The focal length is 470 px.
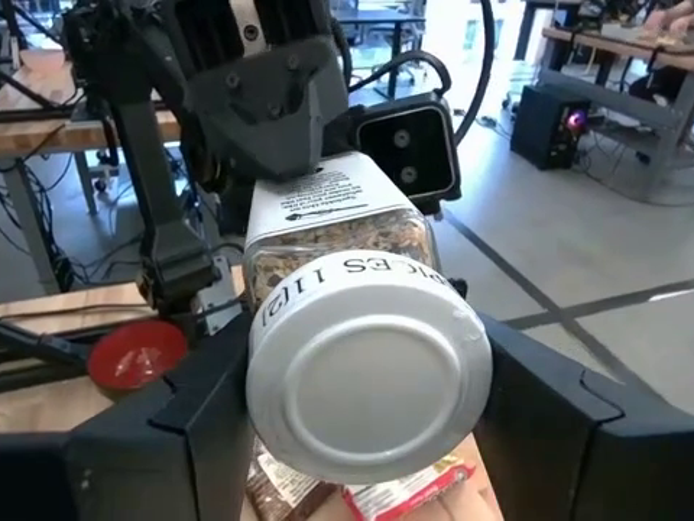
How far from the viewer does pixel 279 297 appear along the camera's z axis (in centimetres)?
8.1

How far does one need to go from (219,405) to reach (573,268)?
8.726ft

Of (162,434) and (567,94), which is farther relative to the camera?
(567,94)

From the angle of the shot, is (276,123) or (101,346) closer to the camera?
(276,123)

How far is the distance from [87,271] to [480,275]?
6.214ft

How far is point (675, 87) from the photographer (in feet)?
9.863

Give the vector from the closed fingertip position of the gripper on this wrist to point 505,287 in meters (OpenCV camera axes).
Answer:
(0.745, 0.109, 2.177)

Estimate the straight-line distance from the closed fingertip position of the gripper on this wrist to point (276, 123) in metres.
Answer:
0.083

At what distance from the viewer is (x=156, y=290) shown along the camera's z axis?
551 mm

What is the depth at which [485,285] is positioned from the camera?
229.2cm

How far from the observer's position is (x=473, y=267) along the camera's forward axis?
2427mm

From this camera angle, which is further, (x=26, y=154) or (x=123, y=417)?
(x=26, y=154)

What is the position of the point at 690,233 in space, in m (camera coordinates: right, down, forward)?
(1.985, -0.155, 2.807)

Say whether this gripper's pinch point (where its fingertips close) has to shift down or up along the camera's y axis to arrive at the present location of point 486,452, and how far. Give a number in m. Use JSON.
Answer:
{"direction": "down", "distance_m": 0.022}

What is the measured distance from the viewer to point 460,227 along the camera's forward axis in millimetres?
2786

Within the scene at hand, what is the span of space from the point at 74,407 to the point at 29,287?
6.224 feet

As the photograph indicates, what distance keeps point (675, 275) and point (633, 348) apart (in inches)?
28.53

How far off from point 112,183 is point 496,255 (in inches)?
93.09

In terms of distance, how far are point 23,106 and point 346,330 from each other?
1865 mm

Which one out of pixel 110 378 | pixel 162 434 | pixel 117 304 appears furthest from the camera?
pixel 117 304

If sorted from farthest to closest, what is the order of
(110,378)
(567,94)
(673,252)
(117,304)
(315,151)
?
(567,94), (673,252), (117,304), (110,378), (315,151)

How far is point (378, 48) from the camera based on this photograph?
4.952m

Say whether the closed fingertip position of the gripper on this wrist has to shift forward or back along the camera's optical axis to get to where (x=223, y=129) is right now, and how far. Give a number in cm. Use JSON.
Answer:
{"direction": "forward", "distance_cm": 4.8}

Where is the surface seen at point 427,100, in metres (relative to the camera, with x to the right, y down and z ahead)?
(0.038, -0.076, 0.225)

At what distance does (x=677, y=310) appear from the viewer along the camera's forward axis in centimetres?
219.0

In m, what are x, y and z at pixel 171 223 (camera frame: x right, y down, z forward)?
(-0.206, -0.043, 0.543)

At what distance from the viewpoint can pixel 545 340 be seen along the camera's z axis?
197.4 centimetres
